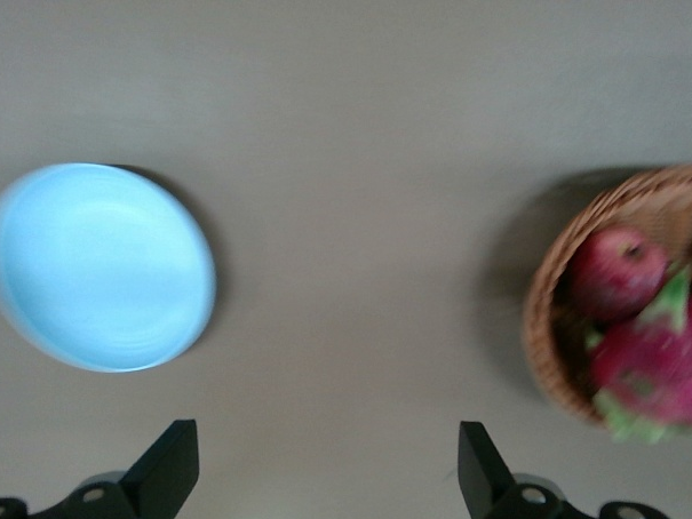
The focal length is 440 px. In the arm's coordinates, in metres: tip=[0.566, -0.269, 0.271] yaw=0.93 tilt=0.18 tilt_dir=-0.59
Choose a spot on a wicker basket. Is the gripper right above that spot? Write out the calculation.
Wicker basket: at (668, 202)
Spot straight below the gripper: (342, 269)
Error right in the image ~ 0.284 m
Error up in the image ~ 0.061 m
Image right, in the arm's axes = (cos(yaw), sin(yaw)) = (cos(0.93), sin(0.93)) = (0.598, 0.802)
Image up, in the arm's axes = (-sin(yaw), cos(yaw)) = (-0.802, 0.598)
Move = error right * image right + error up * image up = 0.284 * (0.598, 0.802) + 0.061 * (-0.802, 0.598) = (0.121, 0.264) m
Goal = tip + move = (0.566, -0.269) + (0.121, 0.264) = (0.687, -0.005) m
Length of the move = sqrt(0.121**2 + 0.264**2) = 0.290 m
Lined up (within 0.02 m)? 0.290 >= 0.02, so no
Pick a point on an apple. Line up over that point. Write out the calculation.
Apple: at (618, 268)
Spot straight below the gripper: (342, 269)
Error right in the image ~ 0.219 m
Error up in the image ~ 0.015 m
Image right, in the arm's axes = (cos(yaw), sin(yaw)) = (cos(0.93), sin(0.93)) = (0.598, 0.802)
Image up, in the arm's axes = (-sin(yaw), cos(yaw)) = (-0.802, 0.598)
Move = error right * image right + error up * image up = 0.219 * (0.598, 0.802) + 0.015 * (-0.802, 0.598) = (0.119, 0.185) m
Goal = tip + move = (0.566, -0.269) + (0.119, 0.185) = (0.685, -0.084) m
Length of the move = sqrt(0.119**2 + 0.185**2) = 0.220 m
Lined up before moving (within 0.02 m)? 0.220 >= 0.02, so no
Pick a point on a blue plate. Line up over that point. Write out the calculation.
Blue plate: at (102, 273)
Spot straight below the gripper: (342, 269)
Error right in the image ~ -0.229 m
Error up in the image ~ 0.004 m
Image right, in the arm's axes = (cos(yaw), sin(yaw)) = (cos(0.93), sin(0.93)) = (0.598, 0.802)
Image up, in the arm's axes = (-sin(yaw), cos(yaw)) = (-0.802, 0.598)
Move = error right * image right + error up * image up = -0.229 * (0.598, 0.802) + 0.004 * (-0.802, 0.598) = (-0.140, -0.181) m
Goal = tip + move = (0.566, -0.269) + (-0.140, -0.181) = (0.426, -0.450) m
Length of the move = sqrt((-0.140)**2 + (-0.181)**2) = 0.229 m
Lined up before moving (within 0.02 m)? 0.229 >= 0.02, so no
